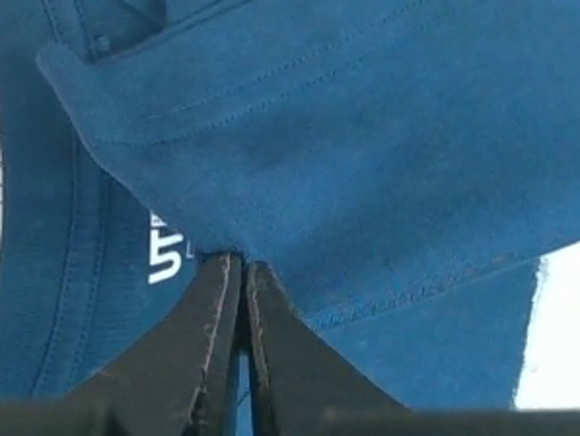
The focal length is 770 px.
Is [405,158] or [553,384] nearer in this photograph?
[405,158]

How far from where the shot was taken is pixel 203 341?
9.9 centimetres

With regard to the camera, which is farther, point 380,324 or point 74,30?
point 380,324

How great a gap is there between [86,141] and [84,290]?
4.4cm

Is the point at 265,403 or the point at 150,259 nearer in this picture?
the point at 265,403

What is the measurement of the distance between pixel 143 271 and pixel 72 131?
0.042 m

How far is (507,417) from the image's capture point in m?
0.034

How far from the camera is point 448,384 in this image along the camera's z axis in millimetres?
249

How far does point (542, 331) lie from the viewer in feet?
0.864

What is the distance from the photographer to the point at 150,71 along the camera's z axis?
183 mm

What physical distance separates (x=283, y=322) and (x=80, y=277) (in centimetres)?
10.8

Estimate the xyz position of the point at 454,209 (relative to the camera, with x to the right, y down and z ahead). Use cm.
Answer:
(4.3, -0.3, 20.6)

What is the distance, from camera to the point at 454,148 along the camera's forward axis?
8.12 inches

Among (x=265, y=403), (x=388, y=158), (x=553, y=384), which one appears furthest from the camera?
(x=553, y=384)

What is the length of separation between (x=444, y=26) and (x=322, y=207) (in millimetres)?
57

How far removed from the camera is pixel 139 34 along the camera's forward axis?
7.35 inches

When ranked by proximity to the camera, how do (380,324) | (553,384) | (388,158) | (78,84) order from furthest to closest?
1. (553,384)
2. (380,324)
3. (388,158)
4. (78,84)

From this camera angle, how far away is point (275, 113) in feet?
0.629

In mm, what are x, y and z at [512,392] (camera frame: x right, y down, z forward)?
(75, 59, 265)

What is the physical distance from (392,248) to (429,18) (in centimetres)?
6.0

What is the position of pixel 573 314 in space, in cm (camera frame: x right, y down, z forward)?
(9.6, 3.2, 26.6)

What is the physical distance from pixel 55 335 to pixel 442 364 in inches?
4.70

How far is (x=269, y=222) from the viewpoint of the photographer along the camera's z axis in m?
0.192
